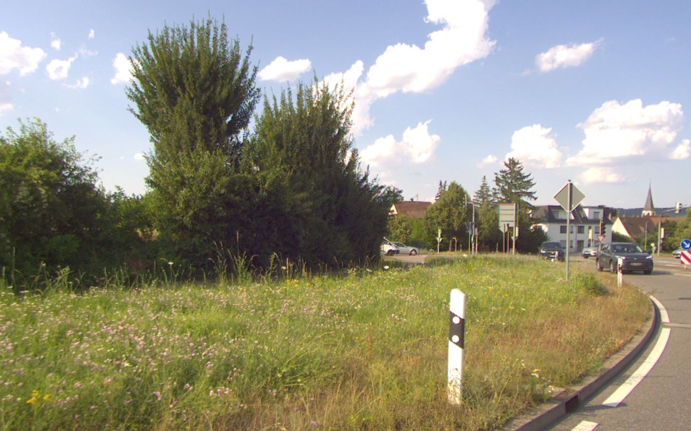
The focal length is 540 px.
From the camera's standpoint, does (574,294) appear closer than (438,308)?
No

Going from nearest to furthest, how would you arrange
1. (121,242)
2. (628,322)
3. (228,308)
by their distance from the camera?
1. (228,308)
2. (628,322)
3. (121,242)

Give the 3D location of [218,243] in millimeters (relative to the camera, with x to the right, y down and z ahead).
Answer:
(-4079, 869, 16830)

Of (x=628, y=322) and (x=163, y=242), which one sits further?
(x=163, y=242)

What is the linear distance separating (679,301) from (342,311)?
1180 cm

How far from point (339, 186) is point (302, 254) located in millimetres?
5162

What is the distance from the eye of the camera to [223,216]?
16.5m

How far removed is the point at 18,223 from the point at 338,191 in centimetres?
1508

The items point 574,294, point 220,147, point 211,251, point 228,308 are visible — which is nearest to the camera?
point 228,308

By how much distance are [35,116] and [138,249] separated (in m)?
4.47

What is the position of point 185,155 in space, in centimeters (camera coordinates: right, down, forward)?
(-534, -193, 1749)

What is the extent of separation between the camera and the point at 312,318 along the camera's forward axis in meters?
6.44

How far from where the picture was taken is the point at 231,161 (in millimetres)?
19791

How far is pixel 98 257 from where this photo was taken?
46.4 feet

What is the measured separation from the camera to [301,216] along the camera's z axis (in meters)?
20.2

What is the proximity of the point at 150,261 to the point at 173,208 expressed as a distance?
67.4 inches

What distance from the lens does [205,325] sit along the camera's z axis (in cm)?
601

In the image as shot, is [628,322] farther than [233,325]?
Yes

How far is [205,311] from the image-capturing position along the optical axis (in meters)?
6.97

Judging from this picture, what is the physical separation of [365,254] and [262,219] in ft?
33.8

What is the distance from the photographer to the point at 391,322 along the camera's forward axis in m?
6.86

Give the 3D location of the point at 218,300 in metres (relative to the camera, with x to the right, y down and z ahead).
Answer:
(-1.94, 1.24, 7.94)

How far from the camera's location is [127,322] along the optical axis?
5.71 m
